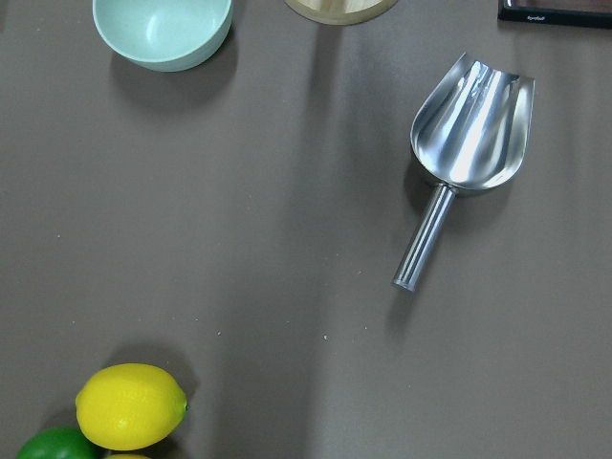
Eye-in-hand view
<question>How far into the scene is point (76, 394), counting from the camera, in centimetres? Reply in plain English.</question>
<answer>In this image, the depth of point (76, 394) is roughly 41.0 cm.</answer>
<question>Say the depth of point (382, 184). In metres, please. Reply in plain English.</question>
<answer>Along the camera's viewing axis, point (382, 184) is 0.421 m out.</answer>
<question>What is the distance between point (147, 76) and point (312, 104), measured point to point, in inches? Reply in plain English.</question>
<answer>In the real scene, point (147, 76) and point (312, 104) are separated by 7.0 in, point to point.</answer>
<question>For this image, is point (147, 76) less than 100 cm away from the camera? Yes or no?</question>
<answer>Yes</answer>
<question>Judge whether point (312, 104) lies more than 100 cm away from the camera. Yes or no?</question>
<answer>No</answer>
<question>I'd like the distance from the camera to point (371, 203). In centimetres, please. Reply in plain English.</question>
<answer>The distance from the camera to point (371, 203) is 41.9 cm.</answer>
